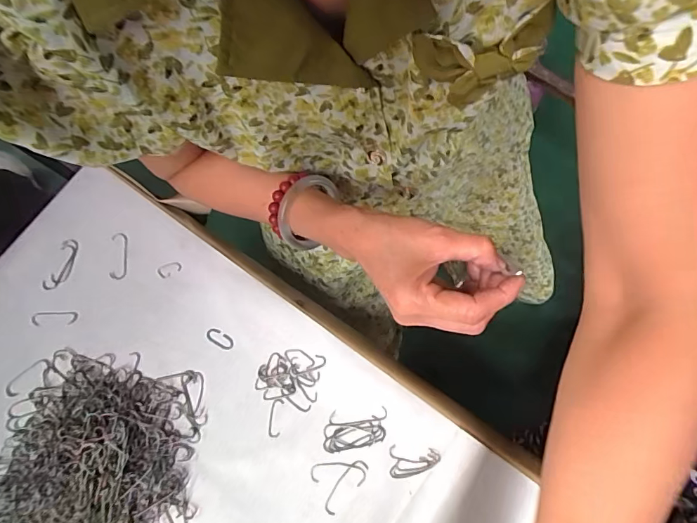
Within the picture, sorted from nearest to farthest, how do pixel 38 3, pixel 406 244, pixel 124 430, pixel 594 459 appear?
pixel 38 3 < pixel 594 459 < pixel 406 244 < pixel 124 430

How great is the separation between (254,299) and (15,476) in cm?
26.5

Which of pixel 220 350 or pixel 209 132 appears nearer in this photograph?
pixel 209 132

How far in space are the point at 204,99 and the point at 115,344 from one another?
0.279 metres

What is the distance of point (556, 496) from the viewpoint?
22.7cm

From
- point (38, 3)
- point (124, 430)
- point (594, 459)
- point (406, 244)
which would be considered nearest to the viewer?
point (38, 3)

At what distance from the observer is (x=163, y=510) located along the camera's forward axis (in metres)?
0.397

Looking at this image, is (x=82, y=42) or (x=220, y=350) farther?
(x=220, y=350)

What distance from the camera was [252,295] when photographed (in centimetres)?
44.1

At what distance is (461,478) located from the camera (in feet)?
1.313

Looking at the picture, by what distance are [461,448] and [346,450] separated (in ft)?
0.346

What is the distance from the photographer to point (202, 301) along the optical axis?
0.446m

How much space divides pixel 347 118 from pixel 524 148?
13.13 inches

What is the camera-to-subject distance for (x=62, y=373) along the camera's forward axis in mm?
433

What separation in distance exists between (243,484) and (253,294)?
0.175 metres

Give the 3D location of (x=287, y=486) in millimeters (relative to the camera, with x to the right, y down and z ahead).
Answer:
(-56, 205, 405)

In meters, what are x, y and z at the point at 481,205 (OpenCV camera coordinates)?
(0.187, -0.078, 0.623)

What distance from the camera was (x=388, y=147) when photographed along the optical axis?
13.93 inches

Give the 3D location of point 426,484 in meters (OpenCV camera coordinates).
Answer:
(0.070, 0.202, 0.402)

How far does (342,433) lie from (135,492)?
0.619ft

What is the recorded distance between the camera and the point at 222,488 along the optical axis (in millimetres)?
407

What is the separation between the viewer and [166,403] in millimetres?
420

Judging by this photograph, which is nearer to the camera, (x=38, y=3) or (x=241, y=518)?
(x=38, y=3)
